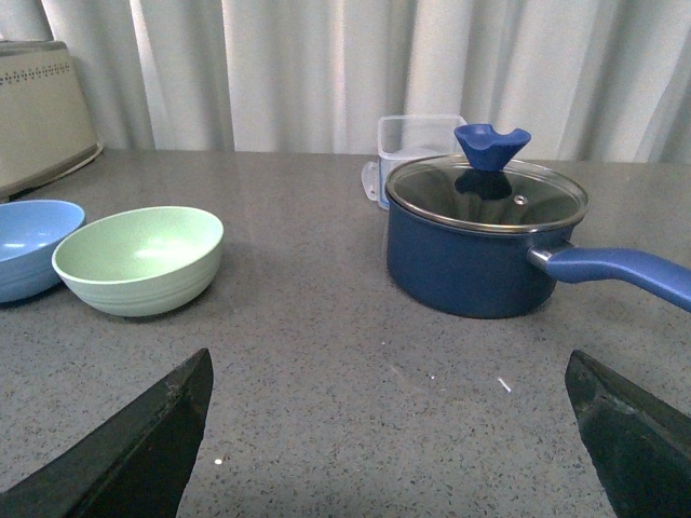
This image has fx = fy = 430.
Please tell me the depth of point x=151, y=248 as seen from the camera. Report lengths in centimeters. Its depth is about 42.6 cm.
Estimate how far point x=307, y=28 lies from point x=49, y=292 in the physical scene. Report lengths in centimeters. Around 54.2 cm, point to point.
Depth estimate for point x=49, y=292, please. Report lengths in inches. I'd estimate 15.5 in.
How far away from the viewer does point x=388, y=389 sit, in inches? It's 11.7 in away.
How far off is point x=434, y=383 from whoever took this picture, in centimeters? About 30.1 cm.
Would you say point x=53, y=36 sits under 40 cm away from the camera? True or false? False.
